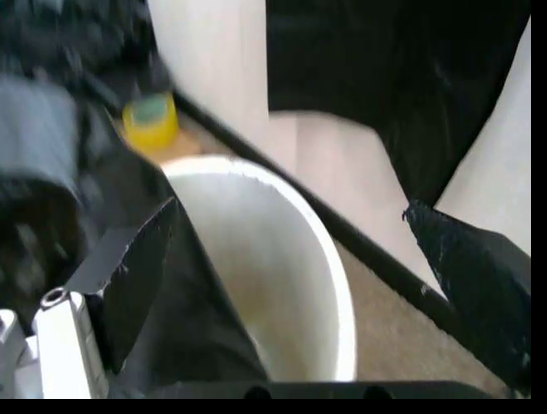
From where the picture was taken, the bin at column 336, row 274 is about 23cm away.
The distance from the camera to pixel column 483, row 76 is 23cm.
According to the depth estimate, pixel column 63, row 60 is 65cm from the camera.
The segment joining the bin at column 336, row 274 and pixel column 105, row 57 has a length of 73cm.
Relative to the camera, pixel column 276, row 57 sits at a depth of 39cm.
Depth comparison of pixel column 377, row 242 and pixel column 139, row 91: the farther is pixel column 139, row 91.
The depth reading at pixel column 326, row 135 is 48cm.
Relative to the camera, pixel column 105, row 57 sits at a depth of 69cm.
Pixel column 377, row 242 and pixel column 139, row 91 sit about 61cm from each other.
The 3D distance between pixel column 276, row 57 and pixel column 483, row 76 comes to 25cm.
